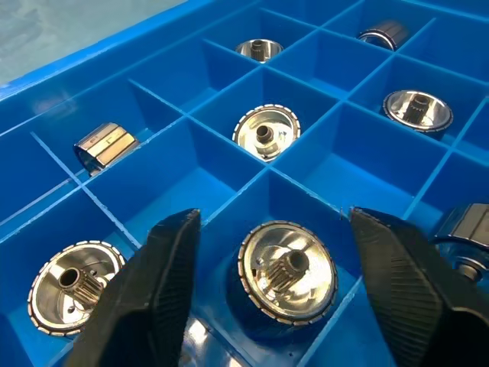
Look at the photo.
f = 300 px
the shiny roller at (x=287, y=271) span across: 4 centimeters
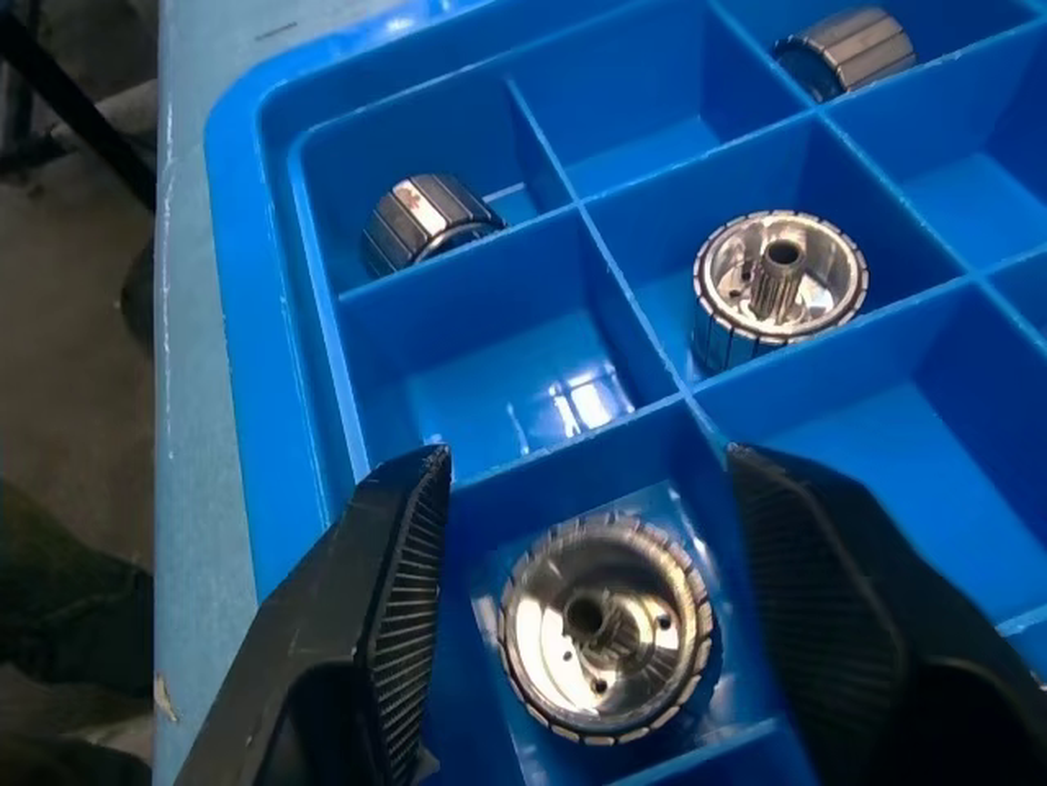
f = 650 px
the roller at (x=607, y=632) span across: 4 centimeters
